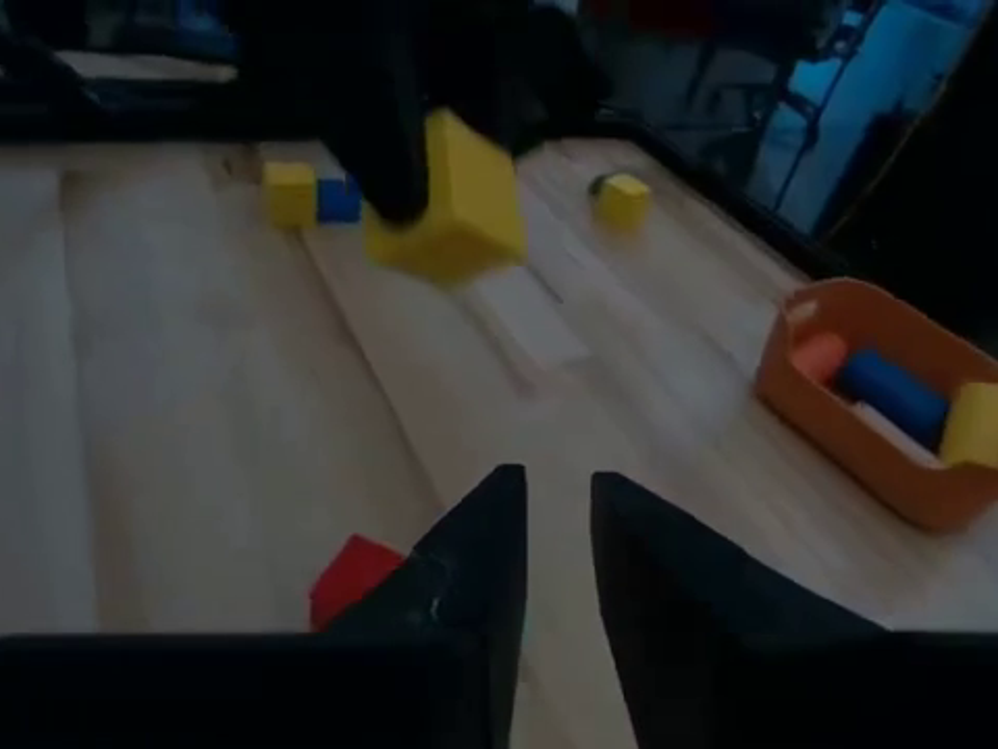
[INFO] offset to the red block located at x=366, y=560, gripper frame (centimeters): left by 6; down by 9; forward by 11
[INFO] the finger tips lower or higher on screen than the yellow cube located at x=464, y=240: lower
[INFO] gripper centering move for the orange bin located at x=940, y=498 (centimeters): right by 21; down by 12
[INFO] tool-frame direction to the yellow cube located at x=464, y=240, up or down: up
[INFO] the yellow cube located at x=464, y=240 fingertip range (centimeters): 7
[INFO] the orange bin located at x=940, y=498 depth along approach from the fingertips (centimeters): 21
